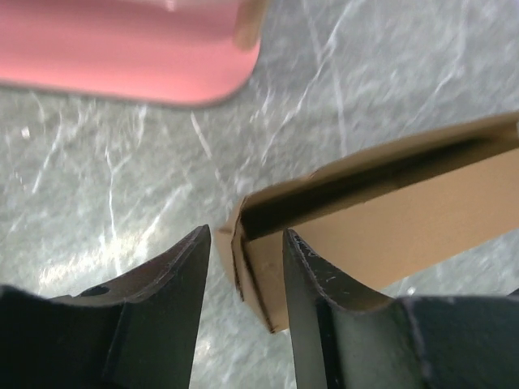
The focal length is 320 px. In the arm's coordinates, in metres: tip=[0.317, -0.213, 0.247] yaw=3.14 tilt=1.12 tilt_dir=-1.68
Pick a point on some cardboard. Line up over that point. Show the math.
Cardboard: at (388, 211)
Going straight down, the gripper lands at: (232, 241)
Gap right in the image ≈ 0.103 m
Gap up in the image ≈ 0.022 m
Image right, in the arm's axes = (cos(yaw), sin(yaw)) = (cos(3.14), sin(3.14)) = (-1.000, 0.002)
Image up, in the arm's axes = (-sin(yaw), cos(yaw)) = (-0.002, -1.000)
Move = gap right × image right + gap up × image up = 0.103 × (-1.000, 0.002) + 0.022 × (-0.002, -1.000) = (-0.103, -0.022) m
Target = tip + move = (0.317, -0.213) + (-0.103, -0.022) = (0.214, -0.235) m
Distance to move = √((-0.103)² + (-0.022)²) = 0.105 m
Lined up already (within 0.02 m)? 0.105 ≥ 0.02, so no
